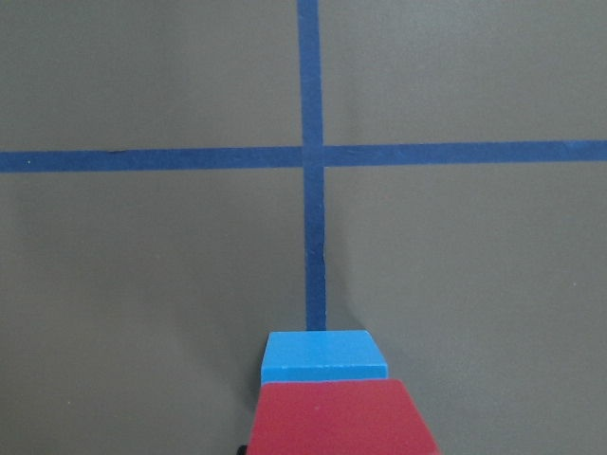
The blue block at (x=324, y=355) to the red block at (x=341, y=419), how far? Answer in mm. ~40 mm.
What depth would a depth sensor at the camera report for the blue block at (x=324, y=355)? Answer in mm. ~180 mm.
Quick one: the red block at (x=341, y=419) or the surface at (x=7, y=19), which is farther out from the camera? The surface at (x=7, y=19).
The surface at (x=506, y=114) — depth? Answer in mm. ~212 mm.
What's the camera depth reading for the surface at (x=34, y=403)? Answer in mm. ~218 mm.
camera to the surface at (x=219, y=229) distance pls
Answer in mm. ~214 mm.
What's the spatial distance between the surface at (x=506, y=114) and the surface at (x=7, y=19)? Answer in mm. ~244 mm.
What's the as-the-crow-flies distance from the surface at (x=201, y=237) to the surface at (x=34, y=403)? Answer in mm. ~118 mm.
